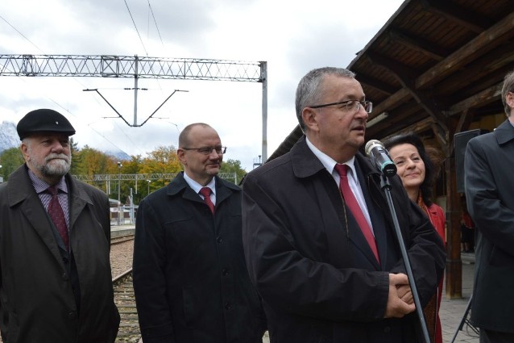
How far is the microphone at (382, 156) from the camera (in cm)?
198.3
